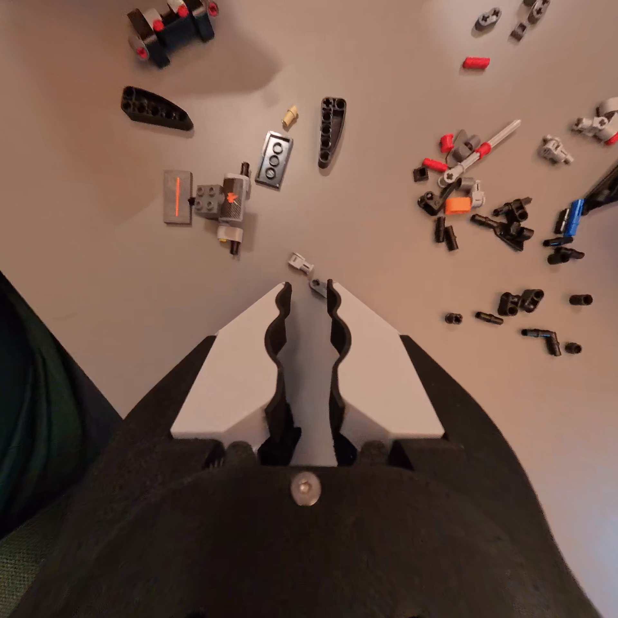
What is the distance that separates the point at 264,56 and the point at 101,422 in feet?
1.07

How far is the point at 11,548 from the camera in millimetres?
213

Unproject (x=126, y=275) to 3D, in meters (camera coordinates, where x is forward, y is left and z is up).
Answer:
(0.163, 0.115, 0.021)

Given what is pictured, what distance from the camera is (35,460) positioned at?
0.706 feet

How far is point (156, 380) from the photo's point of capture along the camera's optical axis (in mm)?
165

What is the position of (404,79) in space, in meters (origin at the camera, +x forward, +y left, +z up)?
(0.167, -0.062, 0.148)

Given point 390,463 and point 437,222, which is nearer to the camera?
point 390,463

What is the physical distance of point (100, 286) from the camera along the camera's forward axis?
6.41 inches

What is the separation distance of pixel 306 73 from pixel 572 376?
26.5cm

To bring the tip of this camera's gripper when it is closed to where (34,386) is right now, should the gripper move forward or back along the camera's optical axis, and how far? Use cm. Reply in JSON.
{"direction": "forward", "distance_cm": 5.8}

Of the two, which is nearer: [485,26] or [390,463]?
[390,463]

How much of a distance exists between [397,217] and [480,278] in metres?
0.07

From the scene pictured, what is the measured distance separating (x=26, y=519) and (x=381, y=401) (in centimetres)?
34.5

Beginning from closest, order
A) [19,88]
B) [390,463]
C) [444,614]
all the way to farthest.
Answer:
[444,614], [390,463], [19,88]

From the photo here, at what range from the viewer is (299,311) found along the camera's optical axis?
168mm

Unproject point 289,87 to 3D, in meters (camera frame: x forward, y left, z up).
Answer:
(0.165, 0.012, 0.141)

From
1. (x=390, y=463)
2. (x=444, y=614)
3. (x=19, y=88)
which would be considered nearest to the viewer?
(x=444, y=614)

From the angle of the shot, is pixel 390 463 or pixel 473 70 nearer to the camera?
pixel 390 463

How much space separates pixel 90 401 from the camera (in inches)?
9.40

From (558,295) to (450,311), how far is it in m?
0.07

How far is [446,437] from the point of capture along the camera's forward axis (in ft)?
0.20

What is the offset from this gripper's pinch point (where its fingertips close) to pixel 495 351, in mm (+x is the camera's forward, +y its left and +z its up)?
(21, -124, -43)

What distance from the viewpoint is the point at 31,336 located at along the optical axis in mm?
210

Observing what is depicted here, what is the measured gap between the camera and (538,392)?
17.5cm

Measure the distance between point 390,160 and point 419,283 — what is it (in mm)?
82

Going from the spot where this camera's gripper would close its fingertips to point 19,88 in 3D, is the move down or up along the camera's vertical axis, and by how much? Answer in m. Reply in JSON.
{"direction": "up", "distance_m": 0.120}

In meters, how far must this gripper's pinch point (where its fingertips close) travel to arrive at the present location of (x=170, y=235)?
0.09
